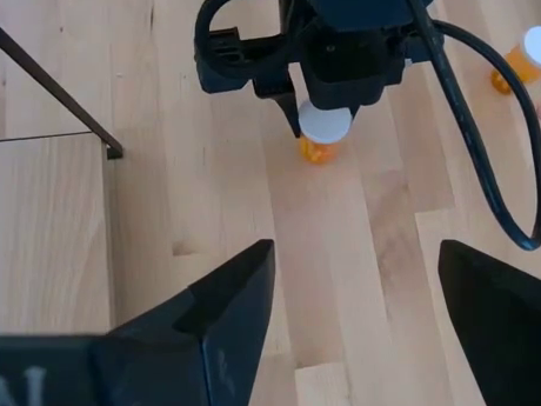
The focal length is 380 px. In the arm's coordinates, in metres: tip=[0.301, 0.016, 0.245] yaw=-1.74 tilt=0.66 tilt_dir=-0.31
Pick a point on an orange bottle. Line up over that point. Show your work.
Orange bottle: pixel (320, 138)
Going straight down, the gripper lands at: (304, 296)
Offset right in the image ≈ 0.007 m
Offset up in the image ≈ 0.126 m
Image right, in the arm's axes = (cos(yaw), sin(yaw)) = (cos(-1.74), sin(-1.74)) = (-0.168, -0.986)
Image up, in the arm's axes = (-sin(yaw), cos(yaw)) = (0.986, -0.168)
Move = offset right × image right + offset up × image up = 0.007 × (-0.168, -0.986) + 0.126 × (0.986, -0.168) = (0.123, -0.028) m
Target = tip + move = (0.301, 0.016) + (0.123, -0.028) = (0.424, -0.012) m
Distance to move = √(0.123² + (-0.028)²) = 0.126 m
Lined up before the move (within 0.02 m)? 0.126 ≥ 0.02, so no
